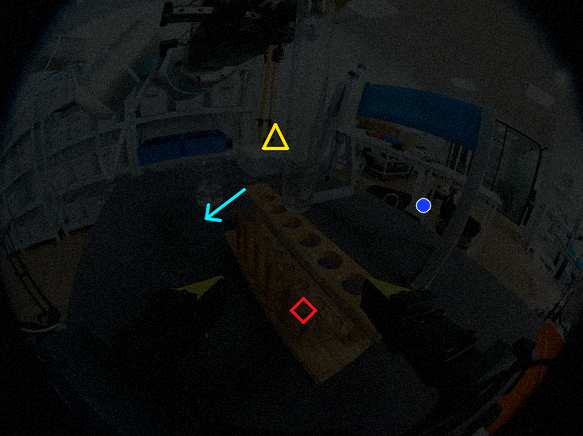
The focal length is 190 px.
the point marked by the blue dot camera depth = 2453 millimetres
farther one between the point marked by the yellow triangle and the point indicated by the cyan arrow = the point marked by the yellow triangle
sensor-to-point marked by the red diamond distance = 182 millimetres
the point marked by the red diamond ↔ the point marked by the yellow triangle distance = 2554 millimetres
